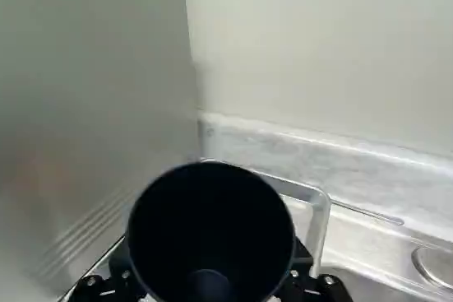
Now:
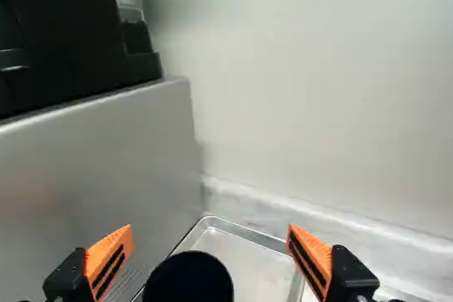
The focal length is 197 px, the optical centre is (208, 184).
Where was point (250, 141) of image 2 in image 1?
[261, 50]
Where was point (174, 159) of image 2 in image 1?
[158, 62]
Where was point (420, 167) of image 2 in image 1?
out of view
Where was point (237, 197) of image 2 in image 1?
[242, 134]
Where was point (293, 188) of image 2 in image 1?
[314, 117]
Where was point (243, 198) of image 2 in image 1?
[250, 135]
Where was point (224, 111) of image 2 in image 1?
[226, 6]
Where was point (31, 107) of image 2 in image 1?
out of view
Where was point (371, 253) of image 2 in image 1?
[409, 193]
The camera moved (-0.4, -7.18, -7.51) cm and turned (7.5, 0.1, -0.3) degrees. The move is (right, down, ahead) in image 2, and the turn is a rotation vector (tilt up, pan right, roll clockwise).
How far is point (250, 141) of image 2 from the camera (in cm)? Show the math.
In image 1: (261, 50)
Lens distortion: small
Corrected for the turn = (261, 50) rotated by (-7.5, -0.1, 0.3) degrees = (257, 85)
Shift in y = 85 - 141 = -56 px
Pixels from centre = 85 - 184 = -99 px
Depth = (focal length × move down - pixels from centre × move ahead) / shift = (197 × (-7.18) - (-99) × (-7.51)) / (-56) = (-1414.46 - 743.49) / (-56) = -2157.95 / (-56) = 38.5 cm
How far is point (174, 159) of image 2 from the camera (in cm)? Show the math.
In image 1: (158, 62)
Lens distortion: small
Corrected for the turn = (158, 62) rotated by (-7.5, -0.1, 0.3) degrees = (162, 95)
Shift in y = 95 - 159 = -64 px
Pixels from centre = 95 - 184 = -89 px
Depth = (focal length × move down - pixels from centre × move ahead) / shift = (197 × (-7.18) - (-89) × (-7.51)) / (-64) = (-1414.46 - 668.39) / (-64) = -2082.85 / (-64) = 32.5 cm
